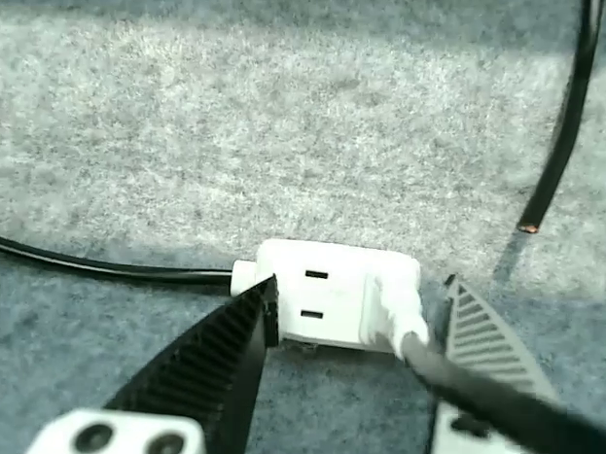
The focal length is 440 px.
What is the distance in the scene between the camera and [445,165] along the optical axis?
149mm

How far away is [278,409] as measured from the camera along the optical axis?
0.149 metres

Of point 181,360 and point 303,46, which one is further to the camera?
point 303,46

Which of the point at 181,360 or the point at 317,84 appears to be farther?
the point at 317,84

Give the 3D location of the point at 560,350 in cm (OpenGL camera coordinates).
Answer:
(8.9, -4.2, -15.1)

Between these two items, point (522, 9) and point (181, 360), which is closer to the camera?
point (181, 360)

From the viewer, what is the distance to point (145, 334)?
0.147 metres

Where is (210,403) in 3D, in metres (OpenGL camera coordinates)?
(-0.018, -0.034, -0.085)

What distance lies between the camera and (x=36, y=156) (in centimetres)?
14.7

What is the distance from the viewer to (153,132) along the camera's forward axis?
0.484ft

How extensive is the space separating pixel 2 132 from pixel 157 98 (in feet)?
0.172

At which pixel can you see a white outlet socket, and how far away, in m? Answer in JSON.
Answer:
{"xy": [331, 302], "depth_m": 0.131}

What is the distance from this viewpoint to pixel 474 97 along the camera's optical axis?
150 millimetres

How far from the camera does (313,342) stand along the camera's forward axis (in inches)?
5.28

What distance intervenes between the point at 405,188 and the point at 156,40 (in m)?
0.097

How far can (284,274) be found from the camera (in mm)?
135

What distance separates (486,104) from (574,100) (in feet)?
0.096

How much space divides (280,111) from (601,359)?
14.0 centimetres
